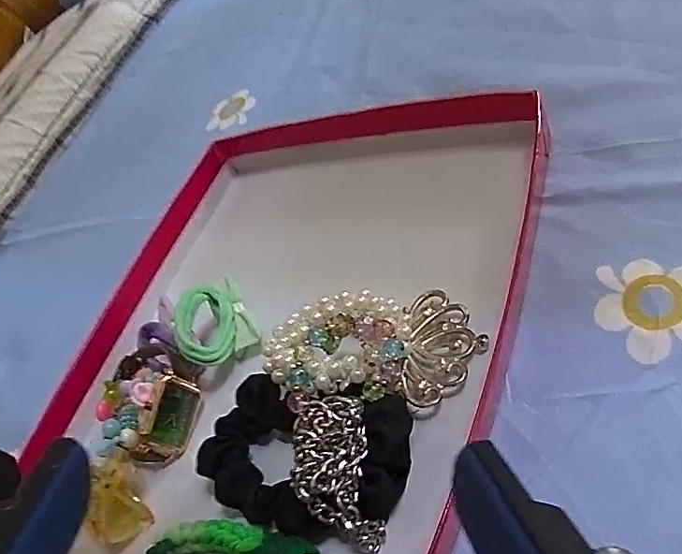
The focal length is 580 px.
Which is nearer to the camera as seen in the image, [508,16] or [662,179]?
[662,179]

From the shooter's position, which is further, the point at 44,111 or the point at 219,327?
the point at 44,111

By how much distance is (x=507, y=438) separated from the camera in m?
0.19

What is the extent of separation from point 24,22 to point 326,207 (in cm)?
96.0

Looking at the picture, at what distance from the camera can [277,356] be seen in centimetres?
22.4

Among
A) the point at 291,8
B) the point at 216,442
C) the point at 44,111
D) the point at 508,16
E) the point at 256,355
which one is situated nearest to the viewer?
the point at 216,442

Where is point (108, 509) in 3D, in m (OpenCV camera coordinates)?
(-0.097, 0.099, 0.217)

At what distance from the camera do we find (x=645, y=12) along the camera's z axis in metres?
0.28

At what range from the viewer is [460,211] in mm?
262

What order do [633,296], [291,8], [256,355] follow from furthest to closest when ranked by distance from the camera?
[291,8]
[256,355]
[633,296]

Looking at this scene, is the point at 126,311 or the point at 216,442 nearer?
the point at 216,442

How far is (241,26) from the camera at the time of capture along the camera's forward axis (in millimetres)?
529

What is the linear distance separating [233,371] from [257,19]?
0.39 metres

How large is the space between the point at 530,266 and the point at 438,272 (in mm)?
42

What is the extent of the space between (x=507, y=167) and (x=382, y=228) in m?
0.07

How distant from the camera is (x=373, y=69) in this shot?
37.0cm

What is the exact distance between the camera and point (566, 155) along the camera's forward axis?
0.25 metres

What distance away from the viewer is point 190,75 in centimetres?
51.4

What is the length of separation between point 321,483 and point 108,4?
28.98 inches

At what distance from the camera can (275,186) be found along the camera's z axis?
13.41 inches

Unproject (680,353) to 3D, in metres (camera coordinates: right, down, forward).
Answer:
(0.118, 0.025, 0.173)

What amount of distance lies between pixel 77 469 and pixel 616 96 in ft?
0.91

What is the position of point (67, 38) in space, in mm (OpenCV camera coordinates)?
(-356, -325, 664)
